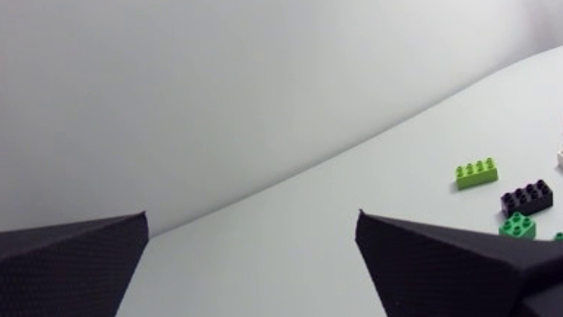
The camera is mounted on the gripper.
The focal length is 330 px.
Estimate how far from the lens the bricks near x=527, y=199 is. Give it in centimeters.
30.0 cm

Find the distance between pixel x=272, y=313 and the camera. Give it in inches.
14.4 in

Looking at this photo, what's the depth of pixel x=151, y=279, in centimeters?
56.3 cm

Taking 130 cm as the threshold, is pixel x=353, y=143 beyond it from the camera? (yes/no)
no

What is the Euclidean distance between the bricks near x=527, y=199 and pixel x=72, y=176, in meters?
0.918 m

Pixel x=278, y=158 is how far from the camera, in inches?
31.8 in

